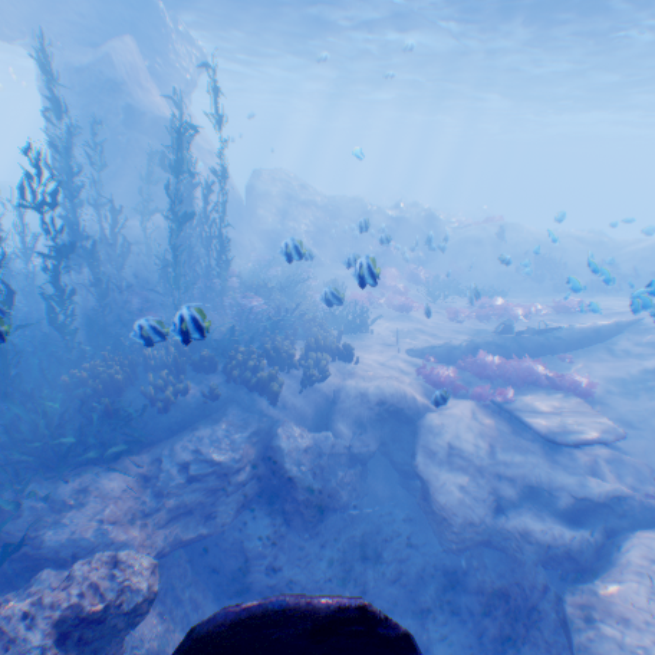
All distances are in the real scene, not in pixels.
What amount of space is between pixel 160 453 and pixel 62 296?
165 inches

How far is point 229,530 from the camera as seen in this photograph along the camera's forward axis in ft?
34.9

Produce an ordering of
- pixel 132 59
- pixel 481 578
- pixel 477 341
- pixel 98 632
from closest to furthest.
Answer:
pixel 98 632 < pixel 481 578 < pixel 477 341 < pixel 132 59

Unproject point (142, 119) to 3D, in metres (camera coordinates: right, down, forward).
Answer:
(-7.65, -8.66, 19.44)

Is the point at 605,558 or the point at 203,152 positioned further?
the point at 203,152

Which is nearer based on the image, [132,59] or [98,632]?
[98,632]

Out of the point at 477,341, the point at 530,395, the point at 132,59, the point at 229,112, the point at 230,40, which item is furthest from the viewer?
the point at 229,112

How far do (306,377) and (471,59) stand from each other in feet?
84.7

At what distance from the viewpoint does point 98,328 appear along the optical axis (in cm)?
1309

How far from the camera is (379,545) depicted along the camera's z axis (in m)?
11.3

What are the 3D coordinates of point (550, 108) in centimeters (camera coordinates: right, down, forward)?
(2187, -2137, 4366)

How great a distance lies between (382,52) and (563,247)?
52.8 ft

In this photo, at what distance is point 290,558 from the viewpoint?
1100 cm

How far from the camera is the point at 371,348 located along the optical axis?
15940 mm

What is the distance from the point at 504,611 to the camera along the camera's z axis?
945 centimetres

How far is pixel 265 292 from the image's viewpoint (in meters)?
16.1

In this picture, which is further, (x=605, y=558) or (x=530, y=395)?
(x=530, y=395)

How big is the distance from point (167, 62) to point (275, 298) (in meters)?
14.2

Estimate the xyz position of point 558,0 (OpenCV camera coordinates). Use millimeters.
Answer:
(9265, -13090, 17857)

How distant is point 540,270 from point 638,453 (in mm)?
15946

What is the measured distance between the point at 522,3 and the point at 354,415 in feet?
60.8

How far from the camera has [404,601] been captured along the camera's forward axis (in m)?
11.5

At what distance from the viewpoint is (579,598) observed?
289 inches
